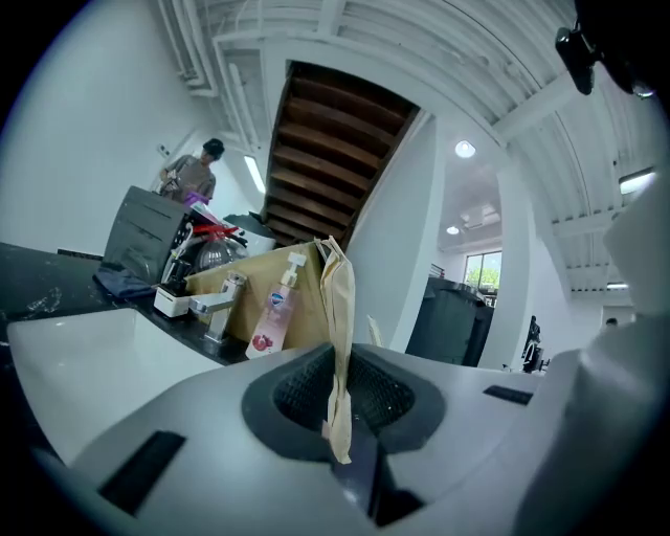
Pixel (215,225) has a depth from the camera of 56.3 centimeters.
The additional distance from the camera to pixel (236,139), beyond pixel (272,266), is 146.2 centimeters.
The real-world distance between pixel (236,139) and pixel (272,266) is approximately 283.3 centimeters.
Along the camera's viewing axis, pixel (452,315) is 78.7 centimeters out.
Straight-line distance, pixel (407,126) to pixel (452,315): 165.6 centimeters.
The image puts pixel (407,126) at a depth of 112.8 centimeters.
